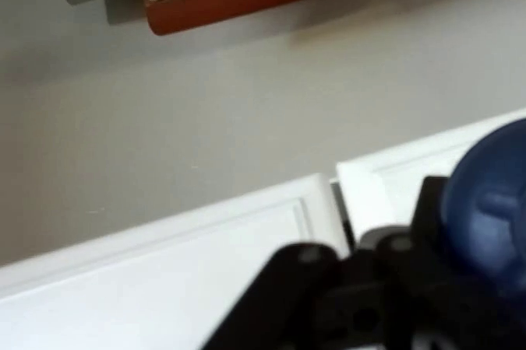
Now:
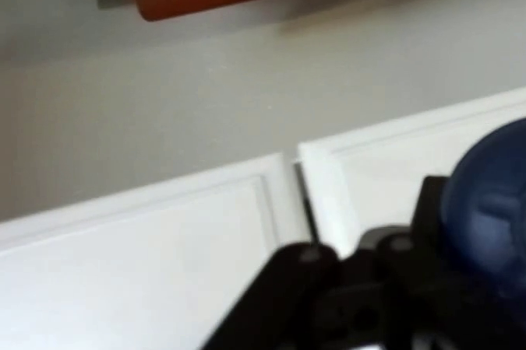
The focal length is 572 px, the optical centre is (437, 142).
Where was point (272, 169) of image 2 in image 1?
[311, 191]
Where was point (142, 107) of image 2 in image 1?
[156, 123]
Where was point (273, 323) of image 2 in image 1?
on the gripper
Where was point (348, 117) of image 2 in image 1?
[365, 127]
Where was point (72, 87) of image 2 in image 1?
[84, 104]
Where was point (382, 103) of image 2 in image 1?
[398, 112]
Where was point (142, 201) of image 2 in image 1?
[177, 229]
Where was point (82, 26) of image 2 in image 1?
[92, 42]
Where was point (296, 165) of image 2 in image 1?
[334, 185]
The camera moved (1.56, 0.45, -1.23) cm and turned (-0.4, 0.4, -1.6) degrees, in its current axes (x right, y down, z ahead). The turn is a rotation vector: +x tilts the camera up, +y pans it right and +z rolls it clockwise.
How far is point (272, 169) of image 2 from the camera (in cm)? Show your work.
In image 1: (311, 191)
Lens distortion: small
With the camera's turn undone = (311, 191) rotated by (0.4, -0.4, 1.6) degrees = (306, 183)
Parallax in x = 306 - 272 = 34 px
Pixels from centre = 306 - 437 = -131 px
Depth = (focal length · move right - pixels from centre · move ahead) / parallax = (572 · 1.56 - (-131) · (-1.23)) / 34 = (892.32 - 161.13) / 34 = 731.19 / 34 = 21.5 cm
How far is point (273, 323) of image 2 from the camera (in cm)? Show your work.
In image 1: it moves with the camera, so can't triangulate
Depth by eye ≈ 9.5 cm
